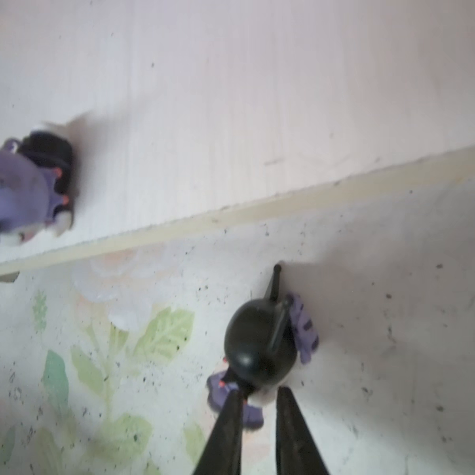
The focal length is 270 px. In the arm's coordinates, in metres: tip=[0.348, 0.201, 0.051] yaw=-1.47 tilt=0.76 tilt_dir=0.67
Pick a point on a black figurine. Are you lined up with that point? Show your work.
Black figurine: at (256, 349)
Spot straight below the gripper: (293, 373)
Error right in the image ≈ -0.005 m
Error up in the image ≈ 0.015 m
Image right, in the arm's axes = (cos(yaw), sin(yaw)) = (cos(-1.47), sin(-1.47)) = (0.101, -0.995)
Image up, in the arm's axes = (-sin(yaw), cos(yaw)) = (0.995, 0.101)
Move = error right · image right + error up · image up = -0.005 · (0.101, -0.995) + 0.015 · (0.995, 0.101) = (0.014, 0.006) m
Target = tip + move = (0.348, 0.201) + (0.014, 0.006) = (0.362, 0.207) m
Length of the move = √(0.014² + 0.006²) = 0.015 m
Lined up (within 0.02 m)? 0.015 < 0.02, so yes
